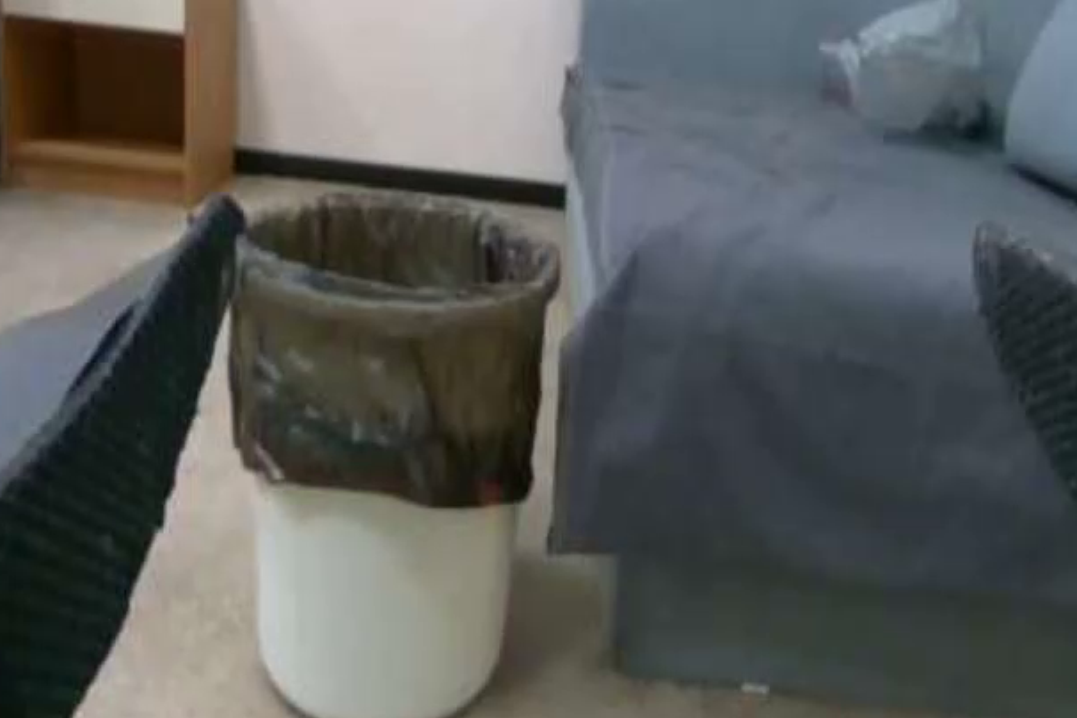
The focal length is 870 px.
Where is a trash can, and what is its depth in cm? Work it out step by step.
Position in the image: (384, 345)
Endpoints: (236, 445), (531, 483)
Size in pixels = √((531 − 236)² + (483 − 445)²) = 297 px
True size ≈ 20.7 cm
Distance = focal length × true size ÷ size in pixels = 870 × 20.7 ÷ 297 = 60.6 cm
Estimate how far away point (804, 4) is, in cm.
184.6
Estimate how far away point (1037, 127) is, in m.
1.060
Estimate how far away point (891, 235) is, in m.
0.711
